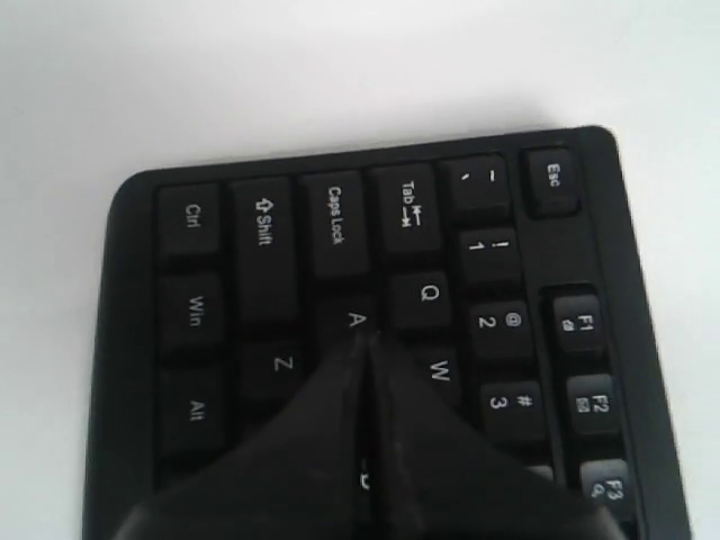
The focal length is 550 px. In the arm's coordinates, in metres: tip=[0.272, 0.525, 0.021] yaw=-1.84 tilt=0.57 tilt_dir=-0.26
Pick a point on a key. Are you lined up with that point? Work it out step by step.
Key: pixel (358, 320)
Going straight down, the gripper lands at: (362, 396)
Gap right in the image ~ -0.002 m
Gap up in the image ~ 0.019 m
Image right, in the arm's axes = (cos(yaw), sin(yaw)) = (cos(-1.84), sin(-1.84)) = (-0.266, -0.964)
Image up, in the arm's axes = (-sin(yaw), cos(yaw)) = (0.964, -0.266)
Move = gap right * image right + gap up * image up = -0.002 * (-0.266, -0.964) + 0.019 * (0.964, -0.266) = (0.019, -0.003) m
New position = tip + move = (0.272, 0.525) + (0.019, -0.003) = (0.291, 0.522) m
Length of the move = sqrt(0.019**2 + (-0.003)**2) = 0.019 m
Lined up (within 0.02 m)? 0.019 < 0.02, so yes
